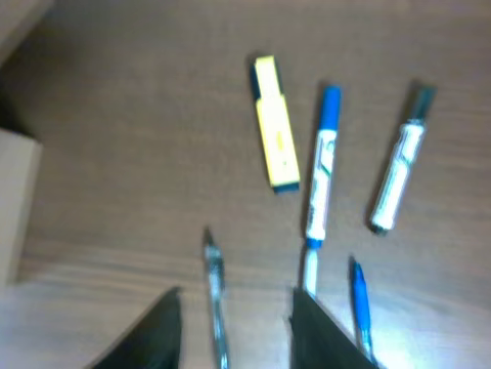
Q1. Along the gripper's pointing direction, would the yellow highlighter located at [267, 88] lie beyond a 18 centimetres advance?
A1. Yep.

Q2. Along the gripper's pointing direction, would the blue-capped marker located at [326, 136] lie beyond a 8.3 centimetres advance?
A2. Yep.

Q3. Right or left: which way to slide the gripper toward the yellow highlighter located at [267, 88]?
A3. right

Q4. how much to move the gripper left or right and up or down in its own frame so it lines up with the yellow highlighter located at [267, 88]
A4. 2.4 centimetres to the right, 2.6 centimetres up.

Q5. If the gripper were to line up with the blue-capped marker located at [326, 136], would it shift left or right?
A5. right

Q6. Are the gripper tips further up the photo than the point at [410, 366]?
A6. Yep.

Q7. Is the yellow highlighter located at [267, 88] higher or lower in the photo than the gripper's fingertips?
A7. Higher.

